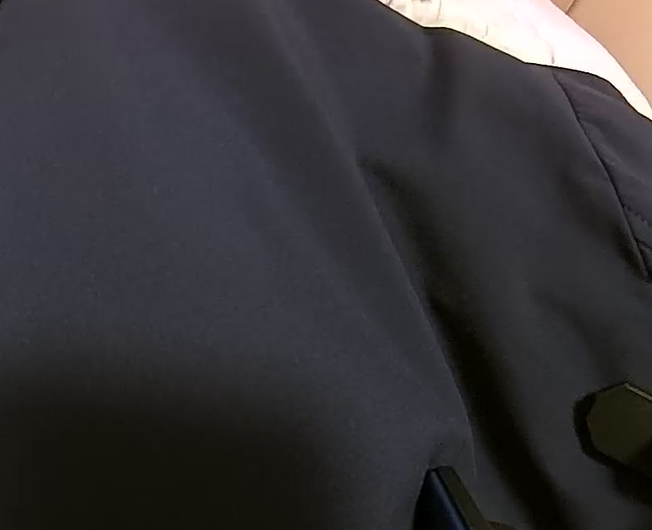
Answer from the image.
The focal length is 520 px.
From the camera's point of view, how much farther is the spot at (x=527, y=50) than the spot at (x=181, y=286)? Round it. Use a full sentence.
The range offset of the spot at (x=527, y=50) beyond the spot at (x=181, y=286) is 13 inches.

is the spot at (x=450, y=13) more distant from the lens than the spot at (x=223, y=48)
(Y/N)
Y.

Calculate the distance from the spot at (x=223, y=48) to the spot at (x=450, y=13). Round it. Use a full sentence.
The segment joining the spot at (x=223, y=48) and the spot at (x=450, y=13) has a length of 13 inches.

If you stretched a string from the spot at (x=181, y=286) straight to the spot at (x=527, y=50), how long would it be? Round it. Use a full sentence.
Measured in 3D, the distance from the spot at (x=181, y=286) to the spot at (x=527, y=50) is 17 inches.

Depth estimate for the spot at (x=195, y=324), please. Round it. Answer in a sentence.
The camera's distance to the spot at (x=195, y=324) comes out to 4 inches.

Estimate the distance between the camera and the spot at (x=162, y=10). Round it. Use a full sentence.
The camera is separated from the spot at (x=162, y=10) by 6 inches.

